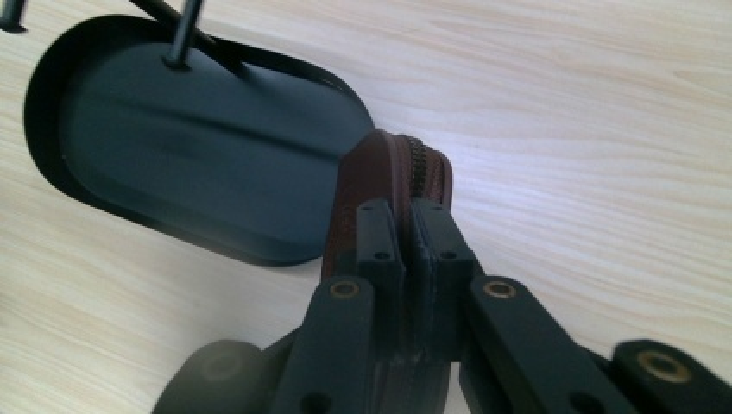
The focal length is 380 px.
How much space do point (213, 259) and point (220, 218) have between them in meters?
0.03

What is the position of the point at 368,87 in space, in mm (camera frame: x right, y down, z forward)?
(3, -93, 293)

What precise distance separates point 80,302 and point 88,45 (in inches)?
8.60

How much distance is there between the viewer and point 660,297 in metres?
0.26

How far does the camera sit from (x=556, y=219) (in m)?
0.27

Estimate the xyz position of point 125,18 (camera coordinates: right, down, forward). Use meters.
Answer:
(-0.191, -0.150, 0.296)

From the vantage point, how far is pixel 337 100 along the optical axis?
29.1 centimetres

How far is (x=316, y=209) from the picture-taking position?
291mm

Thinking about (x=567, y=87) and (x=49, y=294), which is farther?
(x=49, y=294)

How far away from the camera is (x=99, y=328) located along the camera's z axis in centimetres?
31.1

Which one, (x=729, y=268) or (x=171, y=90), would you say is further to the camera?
(x=171, y=90)

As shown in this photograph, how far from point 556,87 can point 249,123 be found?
23.6cm

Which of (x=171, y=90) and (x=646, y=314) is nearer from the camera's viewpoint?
(x=646, y=314)

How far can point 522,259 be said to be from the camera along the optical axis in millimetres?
271

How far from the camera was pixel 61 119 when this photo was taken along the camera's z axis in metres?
0.33

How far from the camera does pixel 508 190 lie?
0.901ft

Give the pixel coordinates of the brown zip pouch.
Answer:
(392, 181)

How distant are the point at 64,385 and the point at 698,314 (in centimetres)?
48.7
